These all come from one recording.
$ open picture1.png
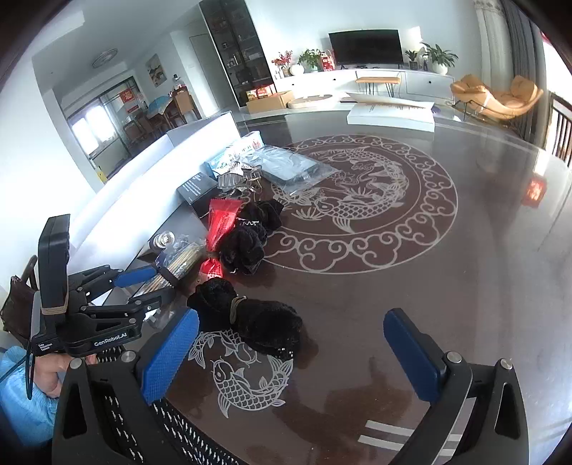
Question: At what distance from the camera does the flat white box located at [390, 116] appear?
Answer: 393 mm

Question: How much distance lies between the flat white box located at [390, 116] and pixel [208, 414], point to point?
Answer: 588 mm

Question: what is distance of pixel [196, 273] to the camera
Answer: 267 mm

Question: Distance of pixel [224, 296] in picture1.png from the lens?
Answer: 186 mm

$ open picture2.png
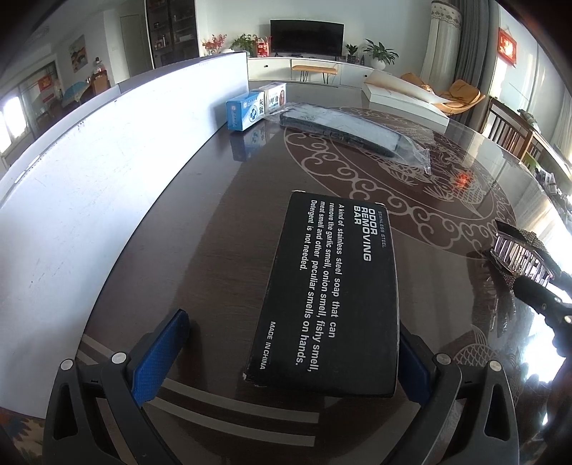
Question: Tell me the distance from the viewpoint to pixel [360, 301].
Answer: 86 mm

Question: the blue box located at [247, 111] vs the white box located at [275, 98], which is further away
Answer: The white box

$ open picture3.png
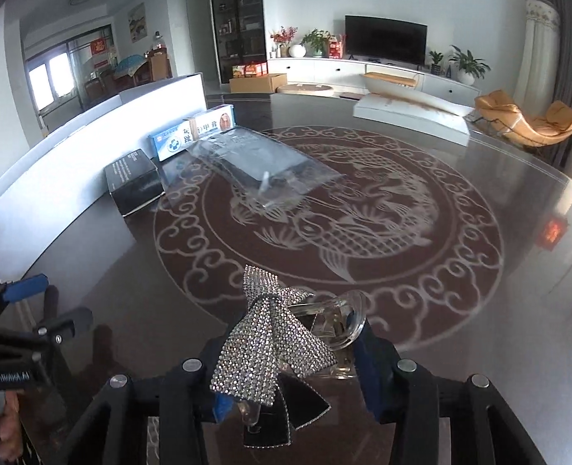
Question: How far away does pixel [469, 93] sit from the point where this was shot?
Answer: 1841 mm

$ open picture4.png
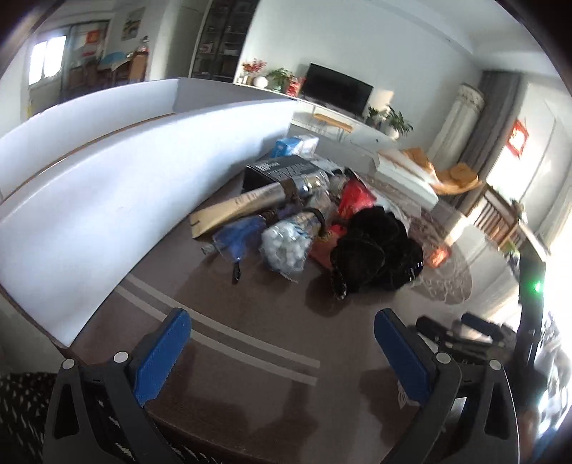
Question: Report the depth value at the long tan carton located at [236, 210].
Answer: 191 mm

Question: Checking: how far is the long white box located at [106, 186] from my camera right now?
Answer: 91 mm

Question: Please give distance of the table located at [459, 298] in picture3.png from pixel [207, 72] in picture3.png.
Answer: 4806 mm

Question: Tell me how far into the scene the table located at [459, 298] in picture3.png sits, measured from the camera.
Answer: 149 mm

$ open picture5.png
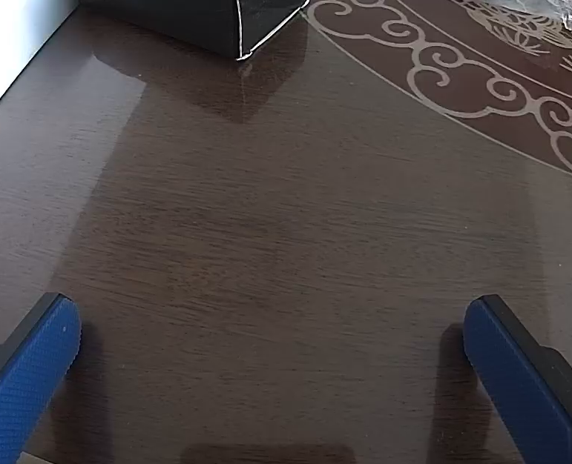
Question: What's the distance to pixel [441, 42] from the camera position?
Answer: 190 mm

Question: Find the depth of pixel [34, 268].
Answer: 125 mm

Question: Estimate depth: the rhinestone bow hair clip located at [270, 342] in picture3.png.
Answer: 89 mm

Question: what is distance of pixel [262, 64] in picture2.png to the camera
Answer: 2050 mm

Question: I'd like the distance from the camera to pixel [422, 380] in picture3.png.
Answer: 60 mm

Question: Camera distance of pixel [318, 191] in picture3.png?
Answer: 249 mm

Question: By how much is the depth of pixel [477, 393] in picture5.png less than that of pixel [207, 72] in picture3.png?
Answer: 3601 mm

